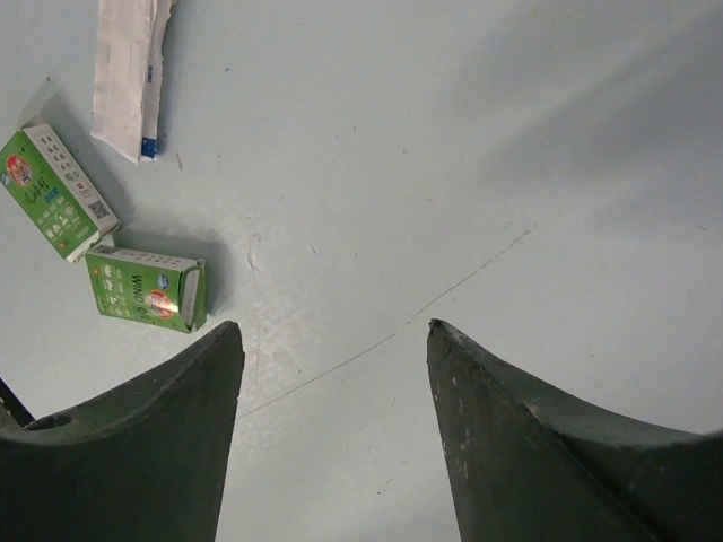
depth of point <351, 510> 269 mm
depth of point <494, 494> 87 mm
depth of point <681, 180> 160 mm
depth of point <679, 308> 176 mm
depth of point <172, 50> 194 mm
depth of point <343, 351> 228 mm
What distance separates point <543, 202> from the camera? 176 mm
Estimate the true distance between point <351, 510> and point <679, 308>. 192 mm
